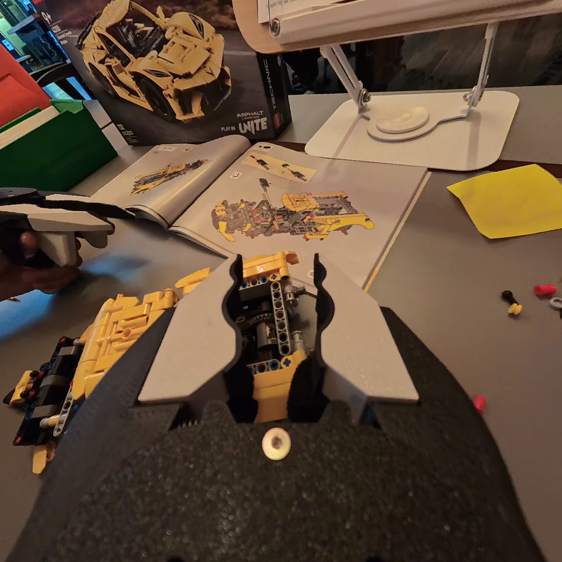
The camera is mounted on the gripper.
The scene depth at pixel (390,211) is 0.240m.
The scene depth at the grey table seen at (456,334) is 0.164m.
The scene depth at the half-built yellow lego car seen at (121,331) is 0.157m.
The scene depth at pixel (293,386) is 0.120m.
The scene depth at pixel (387,281) is 0.200m.
The scene depth at pixel (366,337) is 0.079m.
